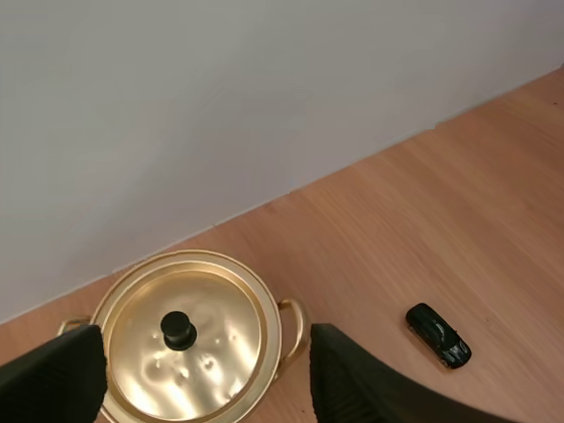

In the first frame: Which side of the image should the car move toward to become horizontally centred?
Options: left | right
left
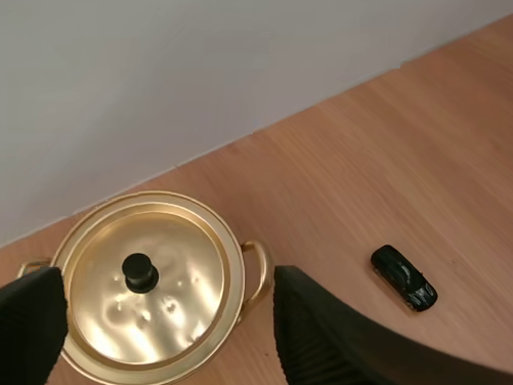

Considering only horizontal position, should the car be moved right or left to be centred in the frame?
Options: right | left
left
